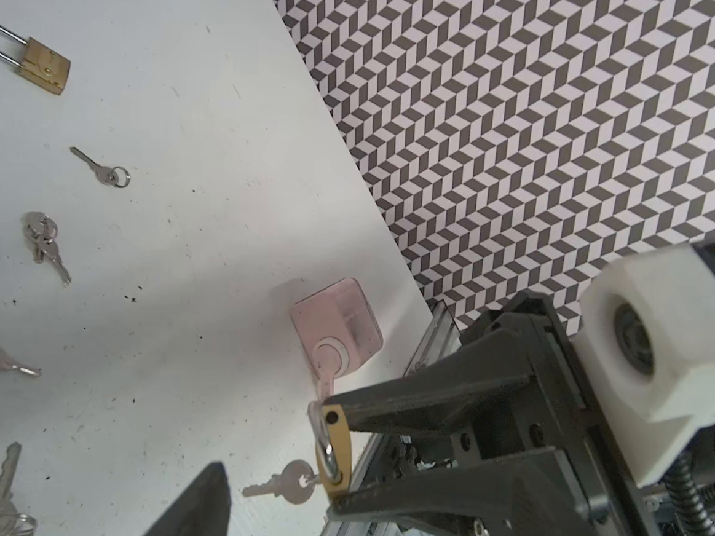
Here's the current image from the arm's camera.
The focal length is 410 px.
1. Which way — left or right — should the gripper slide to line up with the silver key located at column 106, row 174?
Left.
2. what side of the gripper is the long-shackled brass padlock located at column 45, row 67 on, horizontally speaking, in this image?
Left.
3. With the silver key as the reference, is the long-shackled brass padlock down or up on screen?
Up.
